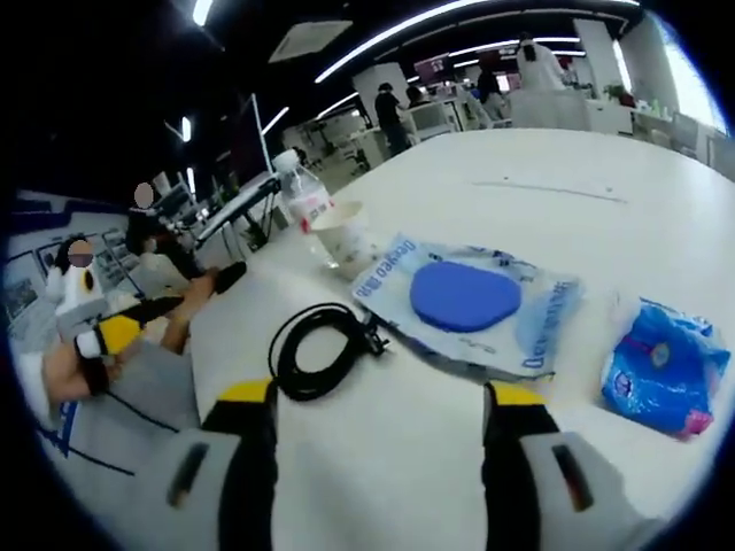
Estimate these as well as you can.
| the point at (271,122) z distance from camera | 434 cm |
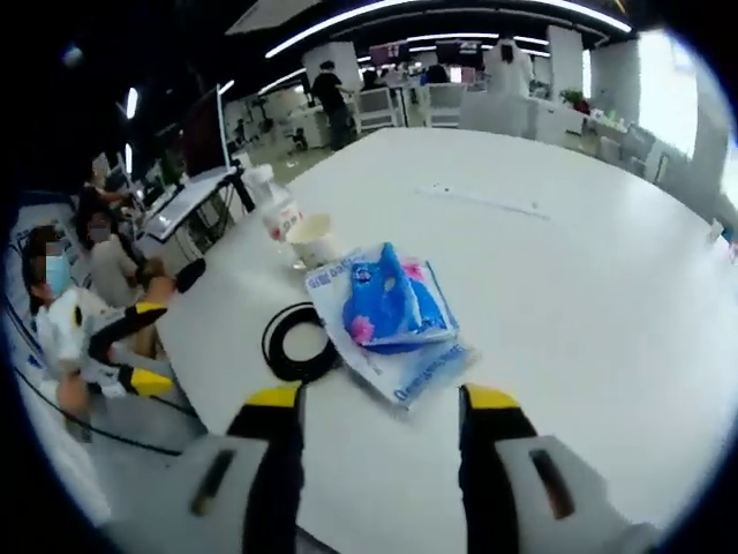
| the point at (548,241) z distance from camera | 33 cm |
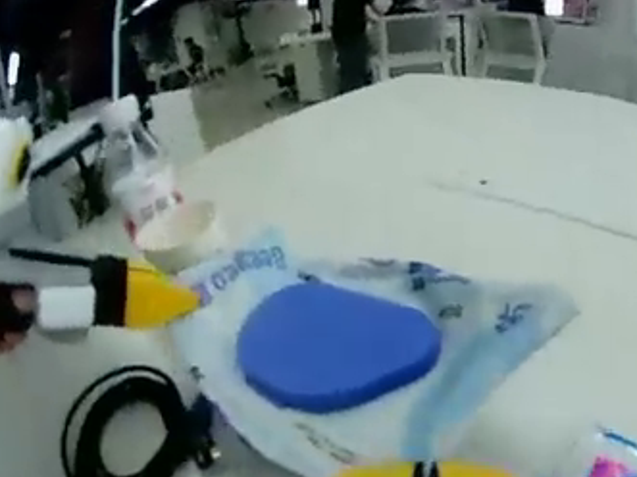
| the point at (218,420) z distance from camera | 23 cm |
